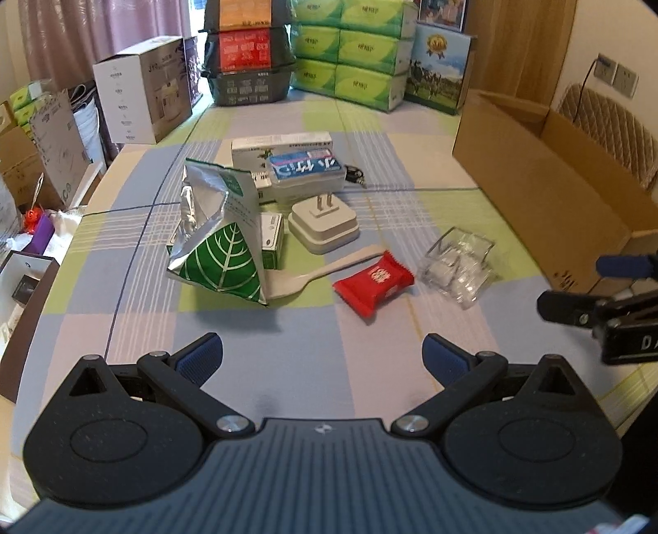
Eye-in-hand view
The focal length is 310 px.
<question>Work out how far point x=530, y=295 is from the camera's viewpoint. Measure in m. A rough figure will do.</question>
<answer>About 0.30 m from the camera.</answer>
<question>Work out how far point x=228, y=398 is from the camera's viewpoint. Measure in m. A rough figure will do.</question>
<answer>About 0.22 m from the camera.</answer>
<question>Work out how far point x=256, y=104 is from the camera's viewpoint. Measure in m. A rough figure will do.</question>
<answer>About 0.59 m from the camera.</answer>
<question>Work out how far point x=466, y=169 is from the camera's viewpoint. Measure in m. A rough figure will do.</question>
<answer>About 0.45 m from the camera.</answer>
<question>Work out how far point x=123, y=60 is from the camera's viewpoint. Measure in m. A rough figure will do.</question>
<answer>About 0.35 m from the camera.</answer>
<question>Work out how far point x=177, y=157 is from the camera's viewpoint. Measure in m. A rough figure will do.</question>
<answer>About 0.45 m from the camera.</answer>
